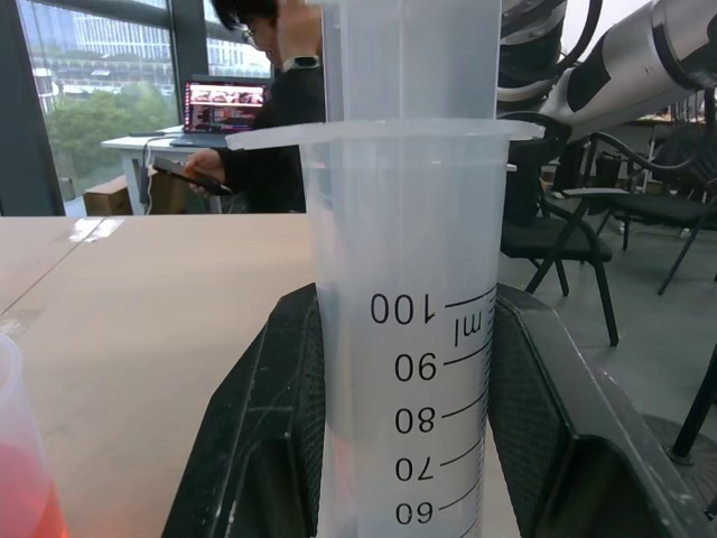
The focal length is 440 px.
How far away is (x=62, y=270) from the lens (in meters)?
0.424

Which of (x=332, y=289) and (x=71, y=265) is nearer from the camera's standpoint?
(x=332, y=289)

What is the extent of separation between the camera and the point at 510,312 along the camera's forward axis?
81mm

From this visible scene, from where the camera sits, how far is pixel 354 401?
0.272ft

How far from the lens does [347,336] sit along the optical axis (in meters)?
0.080

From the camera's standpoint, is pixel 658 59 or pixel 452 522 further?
pixel 658 59

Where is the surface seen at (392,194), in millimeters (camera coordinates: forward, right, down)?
(72, 6, -13)

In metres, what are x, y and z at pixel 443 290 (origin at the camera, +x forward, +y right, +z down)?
(0.075, 0.014, 0.003)

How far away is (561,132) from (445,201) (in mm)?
317

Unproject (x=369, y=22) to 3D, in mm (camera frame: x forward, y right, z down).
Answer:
(71, 2, -41)

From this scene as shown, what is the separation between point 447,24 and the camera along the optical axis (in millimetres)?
71

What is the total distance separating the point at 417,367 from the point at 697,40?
30.7 centimetres

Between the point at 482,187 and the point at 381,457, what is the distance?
0.176ft

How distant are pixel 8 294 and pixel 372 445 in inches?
16.76

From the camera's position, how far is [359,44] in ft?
0.237

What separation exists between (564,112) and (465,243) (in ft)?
1.024

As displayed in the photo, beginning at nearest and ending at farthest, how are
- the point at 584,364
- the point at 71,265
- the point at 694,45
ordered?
1. the point at 584,364
2. the point at 694,45
3. the point at 71,265

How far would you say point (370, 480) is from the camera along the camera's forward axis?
0.284 ft

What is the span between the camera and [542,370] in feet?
0.216

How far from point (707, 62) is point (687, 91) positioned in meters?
0.022

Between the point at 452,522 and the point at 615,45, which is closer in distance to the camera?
the point at 452,522

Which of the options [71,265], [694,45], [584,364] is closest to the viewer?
[584,364]

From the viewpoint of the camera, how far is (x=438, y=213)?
0.072 m
